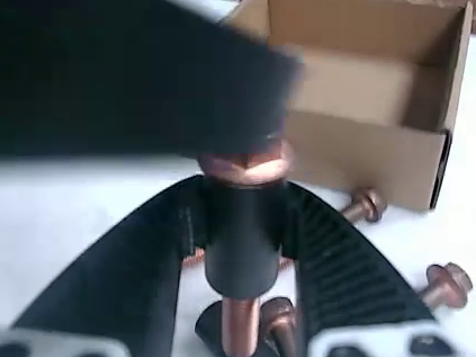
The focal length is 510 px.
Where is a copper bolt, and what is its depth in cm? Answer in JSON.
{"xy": [448, 286], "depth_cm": 20.9}
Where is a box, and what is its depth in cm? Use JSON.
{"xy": [374, 108], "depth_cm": 33.1}
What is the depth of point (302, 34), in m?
0.40
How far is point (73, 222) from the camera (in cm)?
26.0
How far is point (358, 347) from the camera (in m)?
0.08
